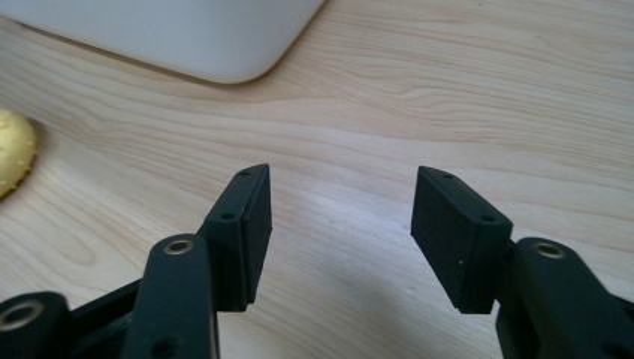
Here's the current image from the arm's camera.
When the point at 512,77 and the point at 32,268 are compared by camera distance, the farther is the point at 512,77.
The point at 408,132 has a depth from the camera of 17.2 cm.
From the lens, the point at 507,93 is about 18.2 cm away.
